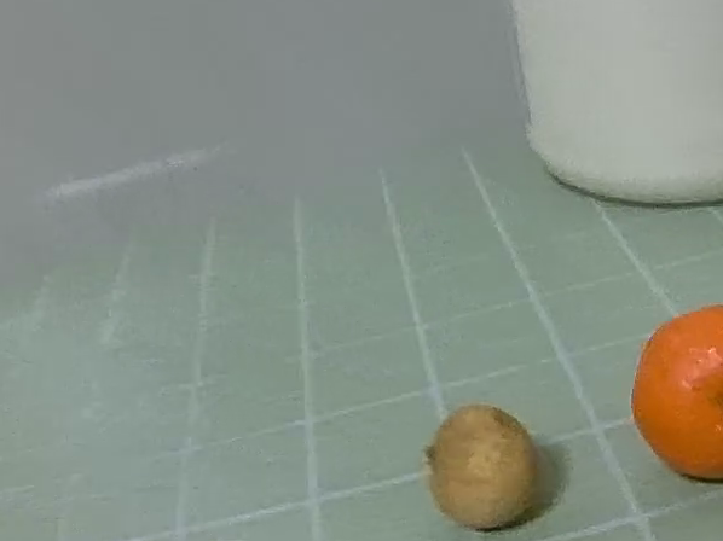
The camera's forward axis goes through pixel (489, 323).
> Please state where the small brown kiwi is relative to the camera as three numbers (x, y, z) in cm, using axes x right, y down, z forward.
0.2, 2.5, 18.5
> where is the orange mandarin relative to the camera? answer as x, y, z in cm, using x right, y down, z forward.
5.0, 1.0, 18.1
